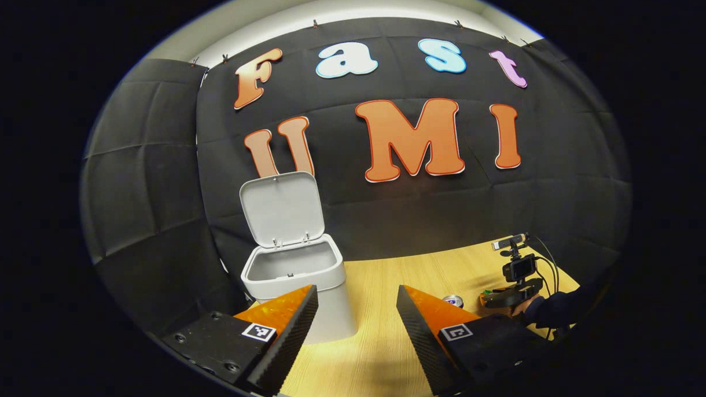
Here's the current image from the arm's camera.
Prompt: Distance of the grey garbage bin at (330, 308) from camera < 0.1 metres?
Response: no

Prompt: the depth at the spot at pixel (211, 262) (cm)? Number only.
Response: 65.8

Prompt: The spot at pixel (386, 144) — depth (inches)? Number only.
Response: 24.1

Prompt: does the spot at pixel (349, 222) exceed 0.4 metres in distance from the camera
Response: yes

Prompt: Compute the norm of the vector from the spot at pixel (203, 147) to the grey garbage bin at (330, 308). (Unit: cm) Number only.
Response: 96.6

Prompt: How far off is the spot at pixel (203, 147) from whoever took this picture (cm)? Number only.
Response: 67.3

